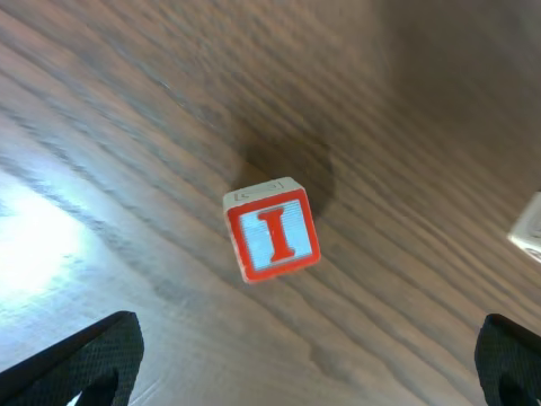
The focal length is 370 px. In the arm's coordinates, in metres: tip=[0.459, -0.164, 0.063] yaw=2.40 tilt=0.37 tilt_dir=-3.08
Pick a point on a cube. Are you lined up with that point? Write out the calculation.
Cube: at (269, 218)
Spot straight below the gripper: (273, 273)
Offset right in the image ≈ -0.002 m
Offset up in the image ≈ 0.021 m
Image right, in the arm's axes = (cos(yaw), sin(yaw)) = (cos(2.40), sin(2.40)) = (-0.737, 0.675)
Image up, in the arm's axes = (-sin(yaw), cos(yaw)) = (-0.675, -0.737)
Move = offset right · image right + offset up · image up = -0.002 · (-0.737, 0.675) + 0.021 · (-0.675, -0.737) = (-0.013, -0.017) m
Target = tip + move = (0.459, -0.164) + (-0.013, -0.017) = (0.446, -0.181) m
Distance to move = √((-0.013)² + (-0.017)²) = 0.021 m
Lined up (within 0.02 m)? 0.021 ≥ 0.02, so no
